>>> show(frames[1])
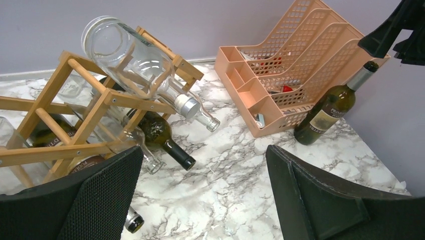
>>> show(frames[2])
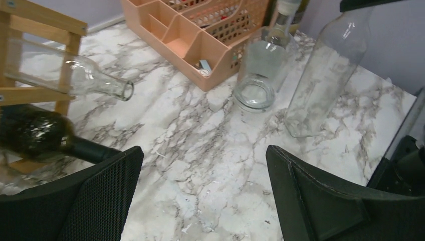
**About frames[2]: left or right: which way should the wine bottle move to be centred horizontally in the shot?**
right

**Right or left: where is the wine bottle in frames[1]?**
left

